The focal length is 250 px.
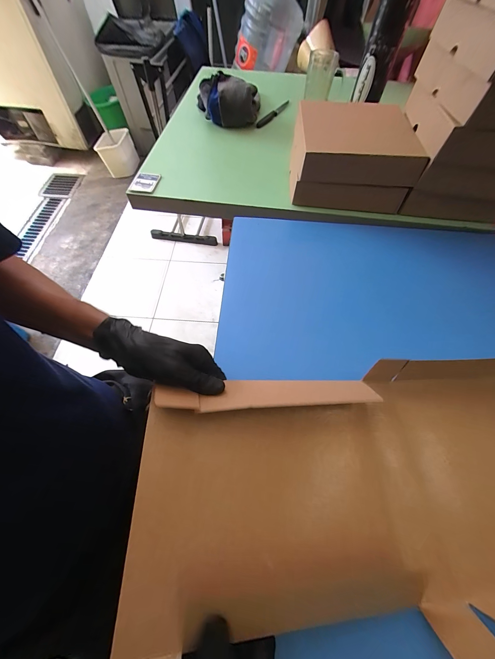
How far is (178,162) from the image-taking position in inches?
46.99

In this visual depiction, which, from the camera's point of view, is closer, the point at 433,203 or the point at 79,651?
the point at 79,651

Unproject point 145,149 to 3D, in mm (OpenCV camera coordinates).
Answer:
(-723, -1274, 1745)

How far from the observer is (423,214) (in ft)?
1.714

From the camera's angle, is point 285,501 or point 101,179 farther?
point 101,179

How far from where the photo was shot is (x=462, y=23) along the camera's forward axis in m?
0.358

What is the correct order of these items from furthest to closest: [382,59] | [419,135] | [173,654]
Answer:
1. [382,59]
2. [419,135]
3. [173,654]

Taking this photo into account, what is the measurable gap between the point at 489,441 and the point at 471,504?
8.7 cm

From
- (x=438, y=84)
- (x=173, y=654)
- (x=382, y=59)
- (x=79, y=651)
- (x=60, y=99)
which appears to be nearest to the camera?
(x=173, y=654)

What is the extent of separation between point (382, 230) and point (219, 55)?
2255 millimetres

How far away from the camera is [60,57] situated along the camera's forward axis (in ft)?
4.721

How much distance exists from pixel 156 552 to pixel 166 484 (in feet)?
0.168

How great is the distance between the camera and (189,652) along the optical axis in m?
0.191

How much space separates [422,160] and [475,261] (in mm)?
227

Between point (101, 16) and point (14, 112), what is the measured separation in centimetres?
82.0

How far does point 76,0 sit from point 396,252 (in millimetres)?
2468

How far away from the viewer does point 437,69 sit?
1.389 feet

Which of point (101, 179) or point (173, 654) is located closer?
point (173, 654)

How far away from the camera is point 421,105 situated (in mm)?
472

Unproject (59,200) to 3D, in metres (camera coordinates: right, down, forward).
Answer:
(-1.356, -0.927, 1.778)

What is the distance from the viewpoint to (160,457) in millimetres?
260

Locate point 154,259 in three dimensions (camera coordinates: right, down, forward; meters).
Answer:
(-0.545, -0.413, 1.453)

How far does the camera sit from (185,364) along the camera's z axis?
0.277m
